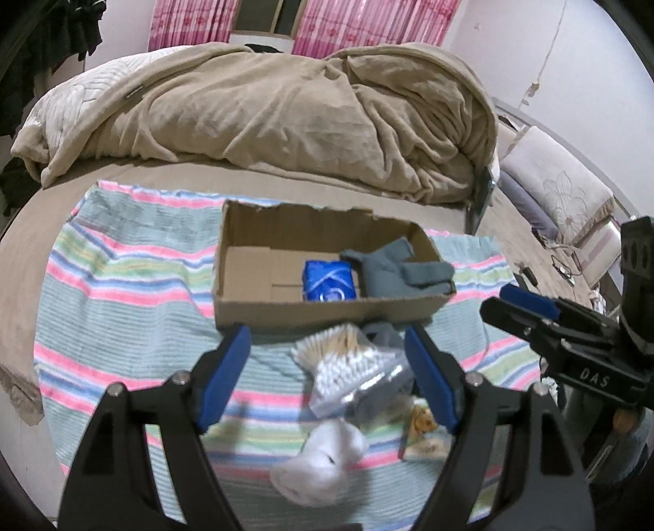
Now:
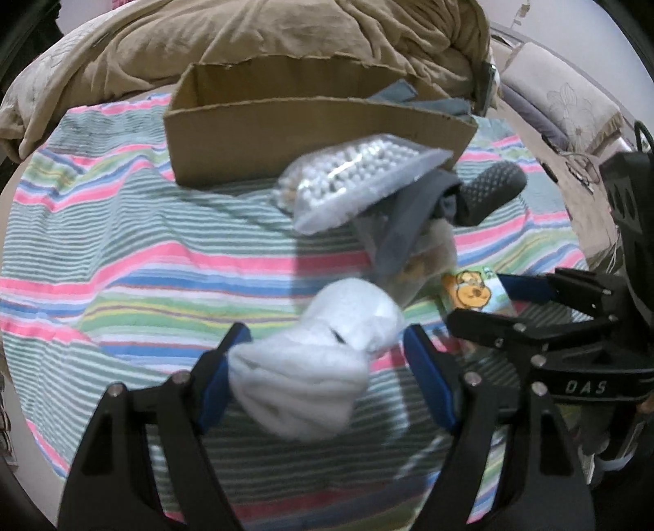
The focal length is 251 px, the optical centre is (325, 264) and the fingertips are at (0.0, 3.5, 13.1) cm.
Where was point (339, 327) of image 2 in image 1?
[331, 455]
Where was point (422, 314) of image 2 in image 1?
[384, 434]
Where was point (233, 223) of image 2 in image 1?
[261, 369]
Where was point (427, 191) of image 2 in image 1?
[395, 383]
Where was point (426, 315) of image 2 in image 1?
[387, 434]
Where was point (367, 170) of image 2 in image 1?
[358, 372]
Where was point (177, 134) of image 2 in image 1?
[225, 311]
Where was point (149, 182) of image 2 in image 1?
[192, 321]
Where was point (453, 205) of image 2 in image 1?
[411, 387]
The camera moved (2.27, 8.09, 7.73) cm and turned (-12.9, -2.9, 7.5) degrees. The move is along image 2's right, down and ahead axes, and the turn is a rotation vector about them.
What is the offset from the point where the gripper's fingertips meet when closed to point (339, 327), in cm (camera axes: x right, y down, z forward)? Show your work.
Same point in image 1: (331, 455)
Lens distortion: too large to triangulate
Depth by eye ≈ 10.0 cm
Right of the camera = (x − centre x) × depth ÷ focal length = (339 − 325) × 10.0 ÷ 251 = 0.6 cm
Down from the camera = (y − centre y) × depth ÷ focal length = (327 − 264) × 10.0 ÷ 251 = 2.5 cm
Offset = (right, down, depth) − fingertips = (0.6, 2.5, 10.0) − (0.0, 3.5, 13.1) = (0.6, -1.0, -3.1) cm
Would closing now pinch that exact spot? maybe
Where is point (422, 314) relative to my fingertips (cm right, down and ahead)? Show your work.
Same point in image 1: (384, 434)
Lens distortion: too large to triangulate
Depth by eye ≈ 15.8 cm
Right of the camera ≈ 6.6 cm
Down from the camera ≈ 3.4 cm
Offset = (right, down, depth) − fingertips = (6.6, 3.4, 15.8) − (0.0, 3.5, 13.1) = (6.6, -0.1, 2.7) cm
Would closing now pinch that exact spot? no
